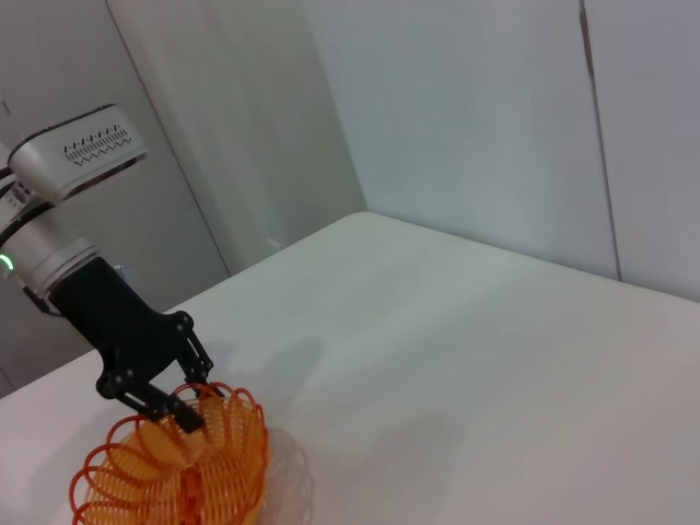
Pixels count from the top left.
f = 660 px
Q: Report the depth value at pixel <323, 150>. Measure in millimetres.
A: approximately 1139 millimetres
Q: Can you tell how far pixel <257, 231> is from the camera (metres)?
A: approximately 1.550 metres
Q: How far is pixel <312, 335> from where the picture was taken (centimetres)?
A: approximately 65.2 centimetres
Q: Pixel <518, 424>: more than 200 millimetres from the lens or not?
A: yep
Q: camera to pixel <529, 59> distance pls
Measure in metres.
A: approximately 0.533 metres
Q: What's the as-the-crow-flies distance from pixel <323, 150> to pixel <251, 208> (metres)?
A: approximately 0.421 metres
